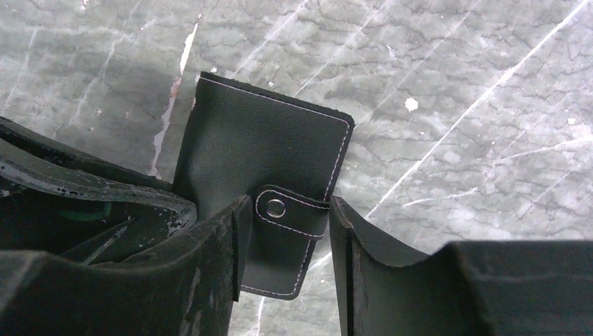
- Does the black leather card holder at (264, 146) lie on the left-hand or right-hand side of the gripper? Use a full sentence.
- From the hand's current position, the black leather card holder at (264, 146) is to the left.
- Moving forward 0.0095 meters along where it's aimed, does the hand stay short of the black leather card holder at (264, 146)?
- yes
